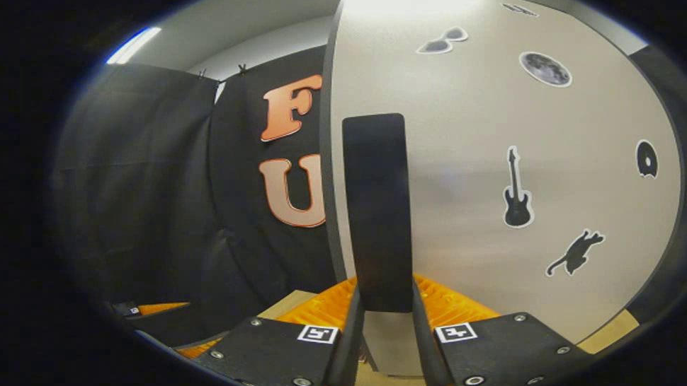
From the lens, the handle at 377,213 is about 0.102 meters away.
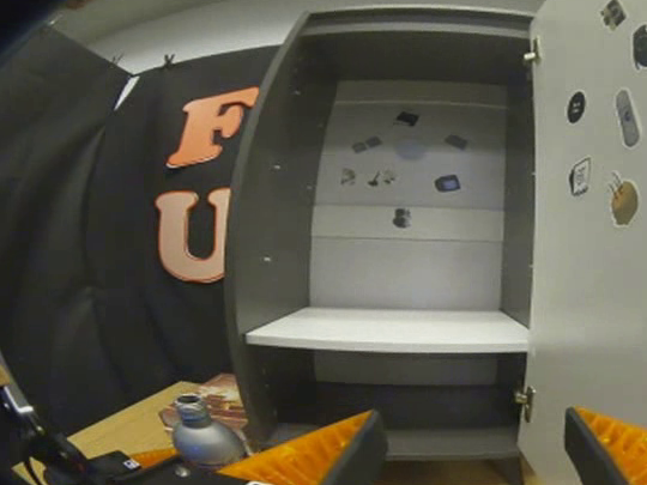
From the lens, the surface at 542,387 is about 0.368 meters away.
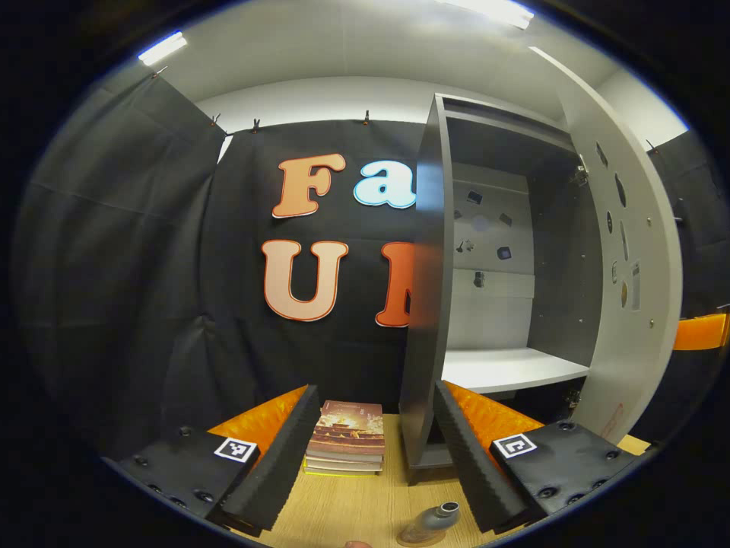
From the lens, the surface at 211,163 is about 0.818 meters away.
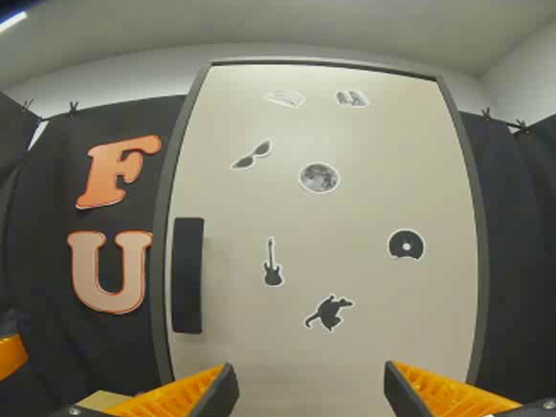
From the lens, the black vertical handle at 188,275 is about 0.265 meters away.
